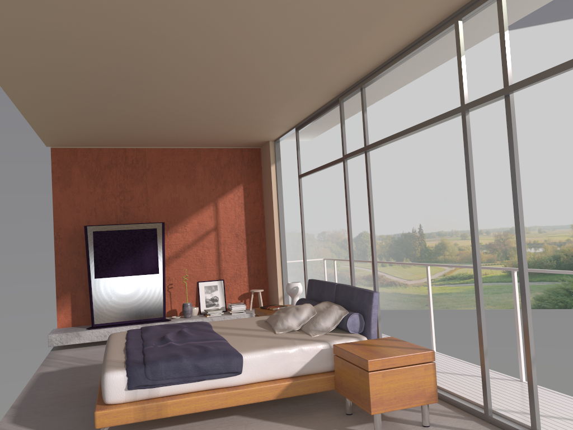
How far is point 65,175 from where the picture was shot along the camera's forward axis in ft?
26.2

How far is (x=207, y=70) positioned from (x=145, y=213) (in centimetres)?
407

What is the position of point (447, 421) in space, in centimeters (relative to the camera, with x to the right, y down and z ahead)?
(124, 158, 381)

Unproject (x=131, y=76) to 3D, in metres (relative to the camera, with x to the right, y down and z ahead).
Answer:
(-1.54, -1.37, 4.92)

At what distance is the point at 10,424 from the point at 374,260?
3.78 meters

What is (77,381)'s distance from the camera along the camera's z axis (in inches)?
221

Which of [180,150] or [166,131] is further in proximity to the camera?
[180,150]

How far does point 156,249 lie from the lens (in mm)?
7965

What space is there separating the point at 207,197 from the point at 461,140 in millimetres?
17873

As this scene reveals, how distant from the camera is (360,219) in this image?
2508cm

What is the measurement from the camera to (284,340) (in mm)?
4428

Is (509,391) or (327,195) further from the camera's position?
(327,195)

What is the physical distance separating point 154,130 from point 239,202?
2206mm

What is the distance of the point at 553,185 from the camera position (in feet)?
72.1

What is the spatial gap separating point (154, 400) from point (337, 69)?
3.51 metres

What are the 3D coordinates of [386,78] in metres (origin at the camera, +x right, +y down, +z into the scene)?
(1.10, -1.50, 5.45)

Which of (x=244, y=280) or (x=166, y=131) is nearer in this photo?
(x=166, y=131)

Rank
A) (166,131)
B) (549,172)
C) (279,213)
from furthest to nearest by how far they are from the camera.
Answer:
(549,172) → (279,213) → (166,131)

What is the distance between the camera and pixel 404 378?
11.9 feet

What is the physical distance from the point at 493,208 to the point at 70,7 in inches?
879

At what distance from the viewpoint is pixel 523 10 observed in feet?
12.9

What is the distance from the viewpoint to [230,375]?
394cm

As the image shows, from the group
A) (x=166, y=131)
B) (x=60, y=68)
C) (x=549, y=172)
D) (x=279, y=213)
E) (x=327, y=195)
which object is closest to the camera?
(x=60, y=68)
